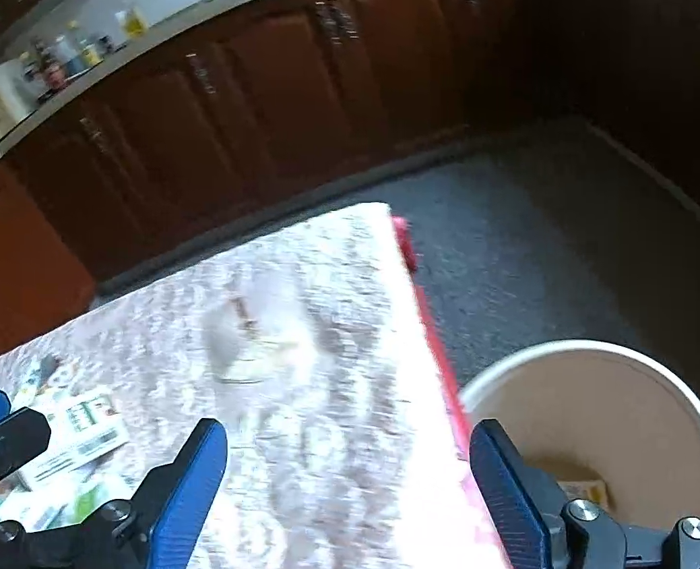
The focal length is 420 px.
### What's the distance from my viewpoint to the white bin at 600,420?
14.4 inches

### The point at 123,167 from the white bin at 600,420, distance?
55.8 inches

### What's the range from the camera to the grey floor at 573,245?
40.1 inches

